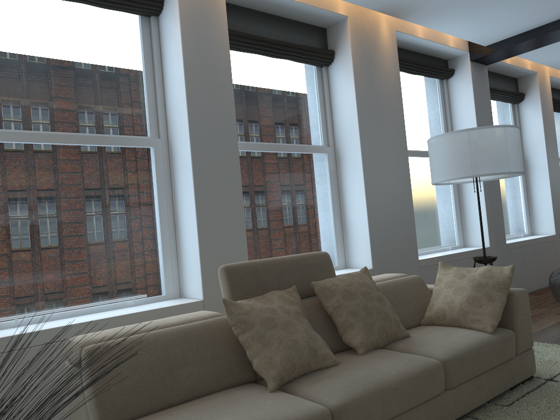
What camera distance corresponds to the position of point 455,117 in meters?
5.96

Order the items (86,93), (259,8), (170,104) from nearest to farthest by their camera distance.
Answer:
(86,93), (170,104), (259,8)

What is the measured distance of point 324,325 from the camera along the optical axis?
8.97 feet

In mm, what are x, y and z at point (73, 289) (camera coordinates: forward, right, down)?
(3094, -1317, 504)

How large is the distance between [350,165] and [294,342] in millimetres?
2511

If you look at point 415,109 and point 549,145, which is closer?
point 415,109

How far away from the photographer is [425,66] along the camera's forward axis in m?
5.57

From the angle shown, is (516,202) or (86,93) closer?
(86,93)

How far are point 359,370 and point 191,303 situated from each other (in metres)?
1.33

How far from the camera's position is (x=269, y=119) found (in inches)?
168

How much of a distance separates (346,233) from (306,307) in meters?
1.95

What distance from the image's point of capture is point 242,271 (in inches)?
103

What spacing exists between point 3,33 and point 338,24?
283 centimetres

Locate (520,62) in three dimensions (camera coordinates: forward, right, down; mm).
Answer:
(6616, 3286, -2011)

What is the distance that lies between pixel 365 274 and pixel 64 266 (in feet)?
6.23

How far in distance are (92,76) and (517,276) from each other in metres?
5.33

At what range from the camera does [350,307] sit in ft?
8.94

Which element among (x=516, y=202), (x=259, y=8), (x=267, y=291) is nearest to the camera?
(x=267, y=291)

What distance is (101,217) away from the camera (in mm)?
3245

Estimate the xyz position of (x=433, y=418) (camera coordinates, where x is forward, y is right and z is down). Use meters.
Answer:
(2.37, 0.75, 1.02)

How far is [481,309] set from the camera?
9.68 feet

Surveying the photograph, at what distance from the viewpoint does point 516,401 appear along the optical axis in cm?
274

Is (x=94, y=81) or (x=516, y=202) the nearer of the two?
(x=94, y=81)
